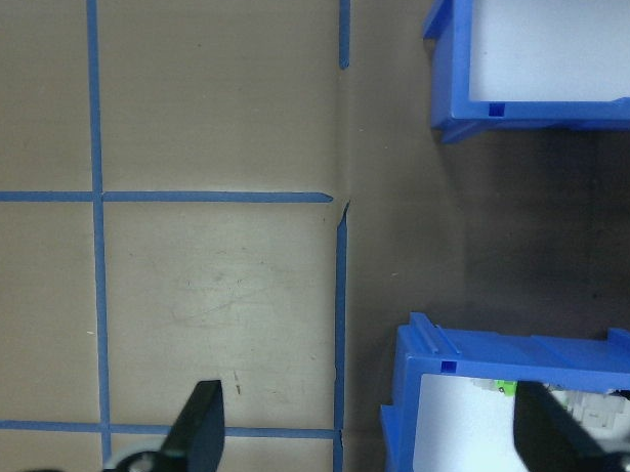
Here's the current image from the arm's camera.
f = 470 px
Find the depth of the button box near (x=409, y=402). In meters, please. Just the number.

0.341

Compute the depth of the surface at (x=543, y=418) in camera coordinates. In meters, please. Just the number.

0.120

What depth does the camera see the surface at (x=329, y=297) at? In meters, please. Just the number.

0.464

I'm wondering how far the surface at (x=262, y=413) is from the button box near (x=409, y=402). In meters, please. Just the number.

0.191

